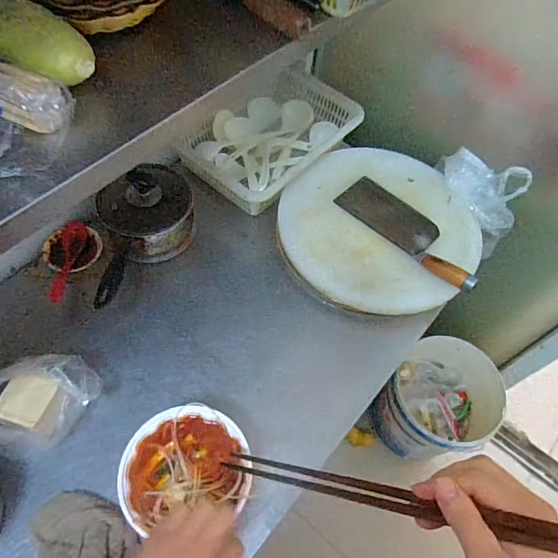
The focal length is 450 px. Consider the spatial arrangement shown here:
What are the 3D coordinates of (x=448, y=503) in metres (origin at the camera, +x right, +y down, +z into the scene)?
(0.120, 0.160, 0.321)

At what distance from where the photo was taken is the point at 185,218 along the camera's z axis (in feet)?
2.677

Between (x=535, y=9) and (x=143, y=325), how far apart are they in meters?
0.785

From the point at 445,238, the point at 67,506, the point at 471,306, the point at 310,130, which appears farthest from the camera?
the point at 471,306

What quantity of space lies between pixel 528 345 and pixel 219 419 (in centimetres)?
90.8

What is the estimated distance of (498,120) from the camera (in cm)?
86.8

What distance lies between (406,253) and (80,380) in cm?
56.1

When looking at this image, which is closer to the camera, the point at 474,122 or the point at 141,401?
the point at 141,401

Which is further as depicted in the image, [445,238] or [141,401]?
[445,238]

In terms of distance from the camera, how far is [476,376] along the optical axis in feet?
4.308

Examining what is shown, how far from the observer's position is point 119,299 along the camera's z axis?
0.763 m

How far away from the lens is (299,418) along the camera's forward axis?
706mm

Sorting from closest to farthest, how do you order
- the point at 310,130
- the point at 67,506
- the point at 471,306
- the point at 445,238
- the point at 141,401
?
1. the point at 67,506
2. the point at 141,401
3. the point at 445,238
4. the point at 310,130
5. the point at 471,306

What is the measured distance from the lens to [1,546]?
58.3cm

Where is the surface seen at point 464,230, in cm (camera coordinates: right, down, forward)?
(34.9, -9.1, 85.0)

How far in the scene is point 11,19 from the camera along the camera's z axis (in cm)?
39.9

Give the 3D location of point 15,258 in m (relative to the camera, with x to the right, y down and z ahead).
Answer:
(-0.460, -0.036, 0.789)

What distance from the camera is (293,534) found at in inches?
50.86

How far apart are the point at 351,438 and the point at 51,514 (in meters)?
1.044

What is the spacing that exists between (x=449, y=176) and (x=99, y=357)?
71.8 cm

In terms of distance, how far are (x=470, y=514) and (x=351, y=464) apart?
1223 millimetres

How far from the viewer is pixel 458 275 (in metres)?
0.755

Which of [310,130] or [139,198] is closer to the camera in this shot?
[139,198]
